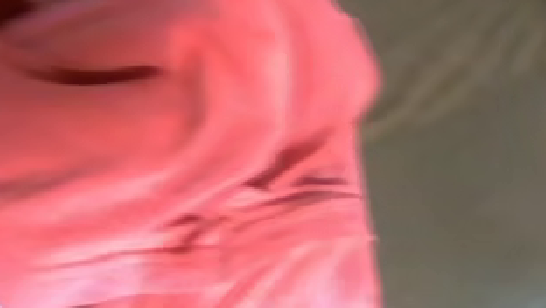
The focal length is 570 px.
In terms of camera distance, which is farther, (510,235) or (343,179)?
(510,235)

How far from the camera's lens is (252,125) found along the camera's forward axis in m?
0.23

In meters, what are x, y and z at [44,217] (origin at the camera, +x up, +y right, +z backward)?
(-0.023, -0.081, -0.202)

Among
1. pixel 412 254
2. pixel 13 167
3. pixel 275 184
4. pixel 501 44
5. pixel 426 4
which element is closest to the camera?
pixel 13 167

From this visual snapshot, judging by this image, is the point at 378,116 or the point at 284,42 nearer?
the point at 284,42

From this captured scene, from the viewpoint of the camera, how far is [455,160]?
0.38m

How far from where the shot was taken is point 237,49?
22.8 cm

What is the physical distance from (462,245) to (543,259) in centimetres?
8.0

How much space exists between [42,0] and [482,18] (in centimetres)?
32.1

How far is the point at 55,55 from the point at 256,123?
0.08 meters

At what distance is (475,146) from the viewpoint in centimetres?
39.4

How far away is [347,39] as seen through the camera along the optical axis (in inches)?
9.95

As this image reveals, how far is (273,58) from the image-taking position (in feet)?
0.77

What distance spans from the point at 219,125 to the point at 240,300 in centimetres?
8.2

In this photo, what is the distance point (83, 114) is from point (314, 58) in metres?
0.10

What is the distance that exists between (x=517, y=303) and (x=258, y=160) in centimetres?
25.3

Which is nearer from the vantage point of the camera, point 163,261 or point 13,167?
point 13,167

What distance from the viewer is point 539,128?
0.43 meters

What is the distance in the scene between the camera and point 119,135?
0.683 feet

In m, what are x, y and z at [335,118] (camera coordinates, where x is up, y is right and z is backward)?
(0.016, 0.028, -0.258)

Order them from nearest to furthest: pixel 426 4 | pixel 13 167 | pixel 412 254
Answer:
pixel 13 167
pixel 412 254
pixel 426 4

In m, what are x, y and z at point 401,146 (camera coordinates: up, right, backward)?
(0.005, 0.082, -0.363)

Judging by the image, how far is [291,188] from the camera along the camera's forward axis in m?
0.26
